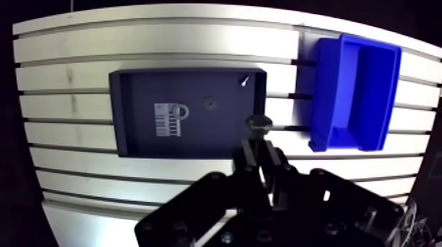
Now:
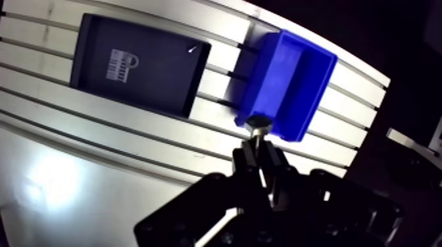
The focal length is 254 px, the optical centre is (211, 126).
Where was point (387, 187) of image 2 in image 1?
out of view
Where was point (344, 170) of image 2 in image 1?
[422, 158]
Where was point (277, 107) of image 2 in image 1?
[348, 117]
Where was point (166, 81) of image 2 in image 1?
[226, 123]
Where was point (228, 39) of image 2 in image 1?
[279, 58]
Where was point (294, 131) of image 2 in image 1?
[373, 139]
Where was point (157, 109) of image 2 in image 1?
[223, 156]
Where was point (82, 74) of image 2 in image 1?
[129, 138]
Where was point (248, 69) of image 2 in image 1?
[309, 86]
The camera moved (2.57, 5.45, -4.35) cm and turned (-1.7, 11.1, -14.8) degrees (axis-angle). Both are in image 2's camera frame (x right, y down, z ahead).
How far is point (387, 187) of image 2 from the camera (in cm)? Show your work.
Same point in image 1: out of view, so can't triangulate
Depth by eye ≈ 183.9 cm
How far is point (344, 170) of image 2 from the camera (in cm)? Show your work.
Same point in image 1: (422, 158)
Lens distortion: too large to triangulate
Depth by eye ≈ 51.1 cm
